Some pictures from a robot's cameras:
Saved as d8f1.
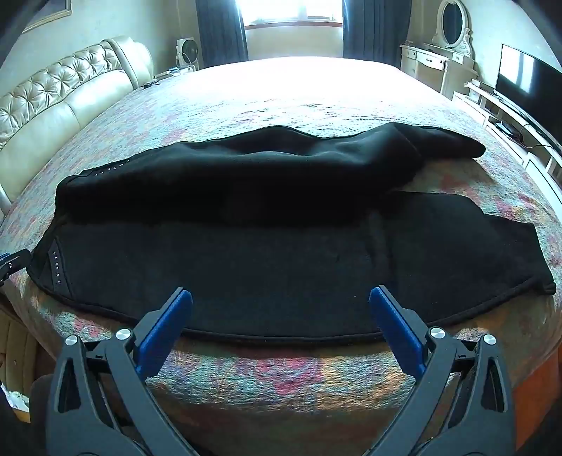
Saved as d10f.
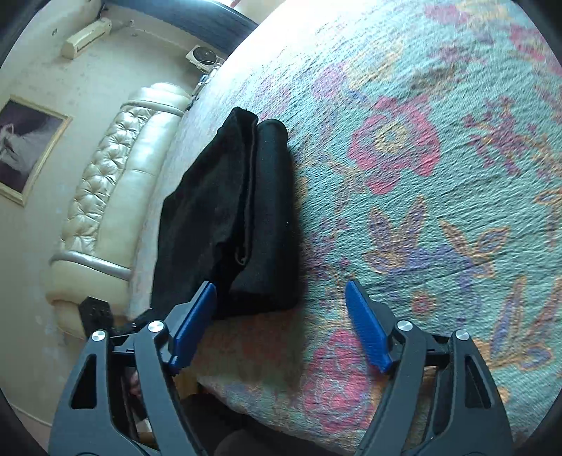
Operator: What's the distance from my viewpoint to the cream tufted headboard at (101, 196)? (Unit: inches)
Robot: 39.5 inches
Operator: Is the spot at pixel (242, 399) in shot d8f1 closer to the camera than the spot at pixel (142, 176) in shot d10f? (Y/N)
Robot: Y
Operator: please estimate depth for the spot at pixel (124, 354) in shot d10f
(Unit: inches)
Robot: 2.2 inches
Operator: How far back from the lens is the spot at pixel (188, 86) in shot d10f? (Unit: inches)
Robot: 75.9 inches
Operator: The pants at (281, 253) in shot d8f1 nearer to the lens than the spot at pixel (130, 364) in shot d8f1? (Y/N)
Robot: N
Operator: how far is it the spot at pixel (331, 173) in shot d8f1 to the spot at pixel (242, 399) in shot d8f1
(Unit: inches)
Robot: 8.7 inches
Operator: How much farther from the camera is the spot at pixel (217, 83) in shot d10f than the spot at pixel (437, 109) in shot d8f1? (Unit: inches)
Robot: 18.9 inches
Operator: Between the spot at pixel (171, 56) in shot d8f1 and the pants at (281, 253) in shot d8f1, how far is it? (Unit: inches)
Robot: 116.0 inches
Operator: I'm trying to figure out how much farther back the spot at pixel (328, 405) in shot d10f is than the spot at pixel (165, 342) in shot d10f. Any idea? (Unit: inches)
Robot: 1.3 inches
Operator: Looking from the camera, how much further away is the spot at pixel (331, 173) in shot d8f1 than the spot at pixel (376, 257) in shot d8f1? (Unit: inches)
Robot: 1.6 inches
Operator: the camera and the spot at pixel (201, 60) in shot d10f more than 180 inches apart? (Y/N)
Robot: N
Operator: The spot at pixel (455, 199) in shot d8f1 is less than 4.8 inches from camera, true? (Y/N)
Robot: N
